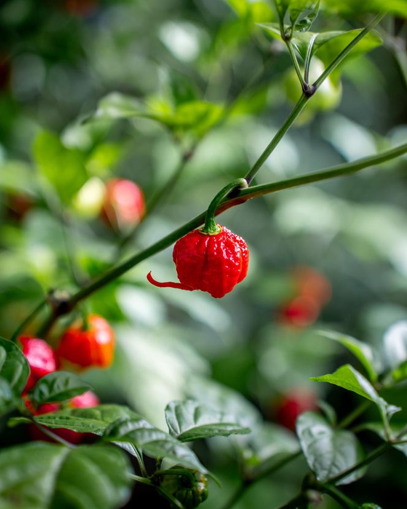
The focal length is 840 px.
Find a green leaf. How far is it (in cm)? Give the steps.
Position in the image: (328, 43)
Opposite edges: (260, 26), (379, 45)
Apparent size = √((379 − 260)² + (45 − 26)²) = 121 px
Real size ≈ 5.4 cm
Depth = focal length × real size / apparent size = 840 × 5.4 / 121 = 37.5 cm
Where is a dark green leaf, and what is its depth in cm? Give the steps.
Position in the image: (85, 418)
Opposite edges: (37, 422), (133, 414)
Apparent size = √((133 − 37)² + (422 − 414)²) = 96 px
Real size ≈ 3.9 cm
Depth = focal length × real size / apparent size = 840 × 3.9 / 96 = 34.1 cm
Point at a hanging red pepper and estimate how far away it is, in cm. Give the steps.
Position in the image: (209, 256)
Opposite edges: (191, 289), (246, 183)
Apparent size = √((246 − 191)² + (289 − 183)²) = 119 px
Real size ≈ 5.0 cm
Depth = focal length × real size / apparent size = 840 × 5.0 / 119 = 35.3 cm
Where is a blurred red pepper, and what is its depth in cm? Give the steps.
Position in the image: (88, 344)
Opposite edges: (57, 357), (114, 333)
Apparent size = √((114 − 57)² + (357 − 333)²) = 62 px
Real size ≈ 3.3 cm
Depth = focal length × real size / apparent size = 840 × 3.3 / 62 = 44.7 cm
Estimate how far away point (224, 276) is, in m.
0.351
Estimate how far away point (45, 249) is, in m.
0.604
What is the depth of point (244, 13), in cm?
47.7
